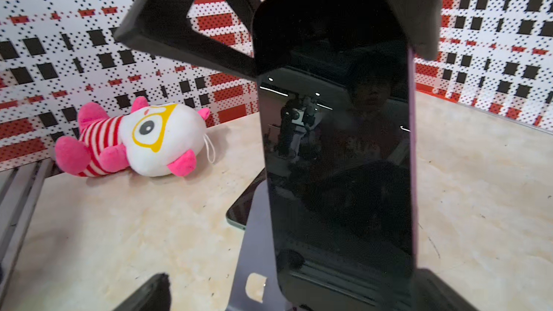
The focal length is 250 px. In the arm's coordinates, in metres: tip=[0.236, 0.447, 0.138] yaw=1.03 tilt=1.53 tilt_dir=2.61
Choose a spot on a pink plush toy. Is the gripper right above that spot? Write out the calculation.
Pink plush toy: at (151, 141)
Spot straight below the gripper: below the picture
Offset right in the picture: about -0.183 m
Offset up in the picture: about 0.235 m
Picture right, in the arm's axes = (cos(yaw), sin(yaw)) = (cos(1.03), sin(1.03)) = (0.515, 0.857)
Picture up, in the arm's axes = (-sin(yaw), cos(yaw)) = (-0.857, 0.515)
Move = offset right * picture right + offset up * picture up = -0.183 * (0.515, 0.857) + 0.235 * (-0.857, 0.515) = (-0.296, -0.036) m
New position = tip + move = (0.236, 0.447) + (-0.296, -0.036) = (-0.060, 0.411) m
Length of the move = sqrt((-0.296)^2 + (-0.036)^2) = 0.298 m
Lined up (within 0.02 m)? 0.298 >= 0.02, so no
